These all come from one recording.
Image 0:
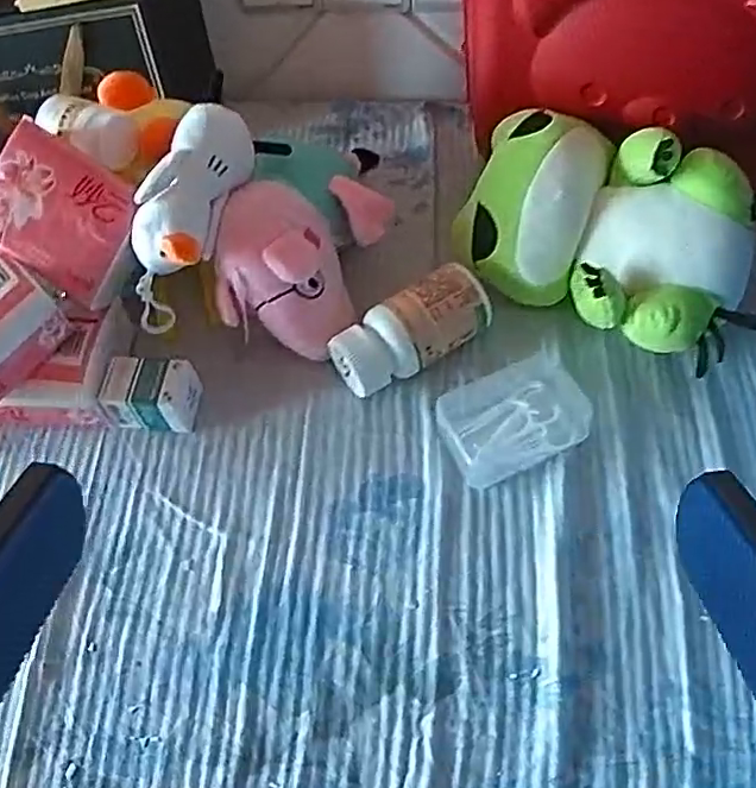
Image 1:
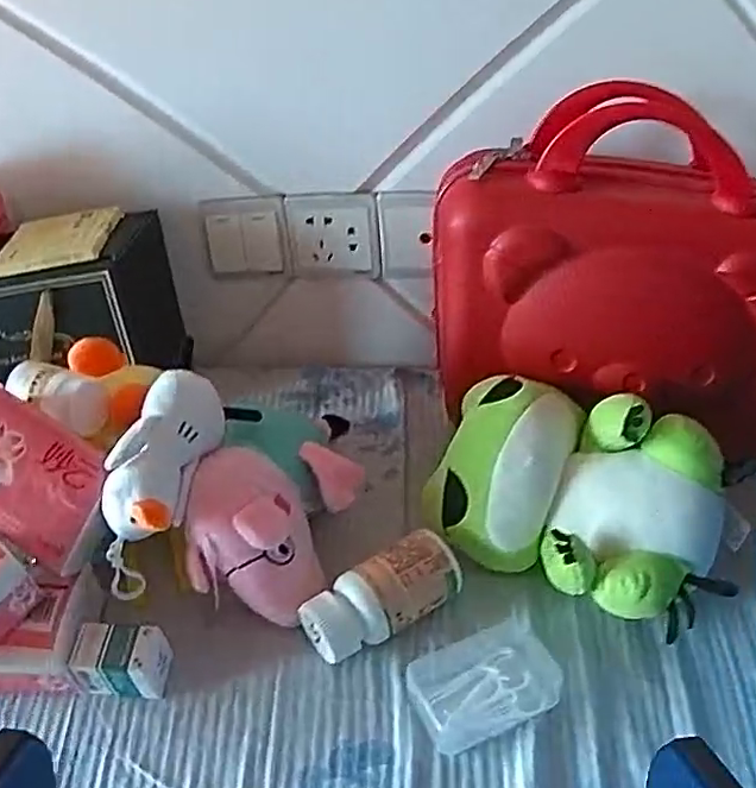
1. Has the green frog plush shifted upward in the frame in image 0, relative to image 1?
yes
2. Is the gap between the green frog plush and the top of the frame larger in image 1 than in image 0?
yes
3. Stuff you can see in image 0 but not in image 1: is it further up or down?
down
